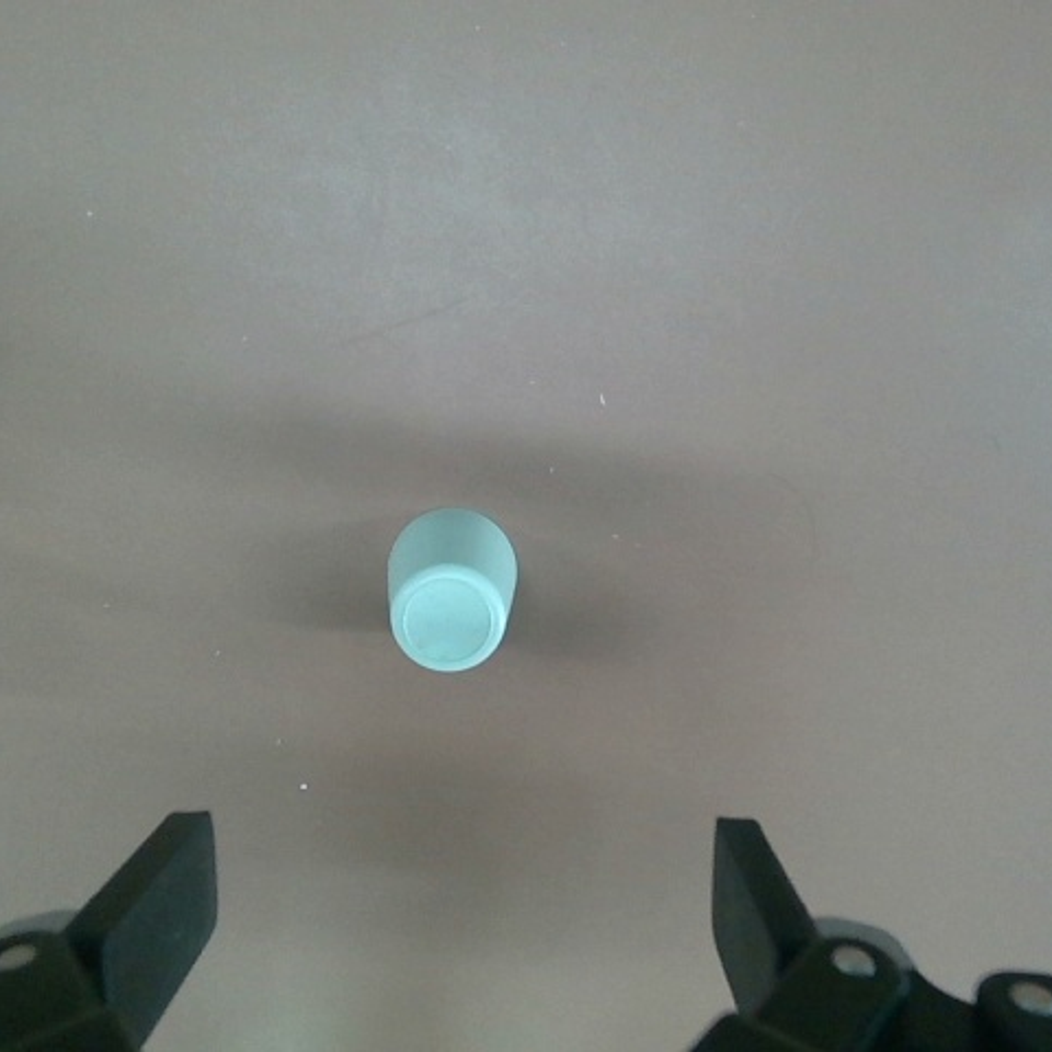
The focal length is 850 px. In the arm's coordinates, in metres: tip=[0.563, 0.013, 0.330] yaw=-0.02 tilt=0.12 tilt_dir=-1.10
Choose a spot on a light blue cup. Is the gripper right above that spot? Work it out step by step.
Light blue cup: pixel (452, 568)
Going straight down, the gripper lands at: (472, 509)
Gap right in the picture: about -0.010 m
Gap up in the picture: about -0.014 m
Picture right, in the arm's axes = (cos(yaw), sin(yaw)) = (cos(-0.02), sin(-0.02)) = (1.000, -0.020)
Picture up, in the arm's axes = (-sin(yaw), cos(yaw)) = (0.020, 1.000)
Move = gap right * picture right + gap up * picture up = -0.010 * (1.000, -0.020) + (-0.014) * (0.020, 1.000) = (-0.010, -0.014) m
Target = tip + move = (0.563, 0.013) + (-0.010, -0.014) = (0.553, -0.001) m
Distance to move = sqrt((-0.010)^2 + (-0.014)^2) = 0.017 m
Lined up (within 0.02 m)? 0.017 < 0.02, so yes
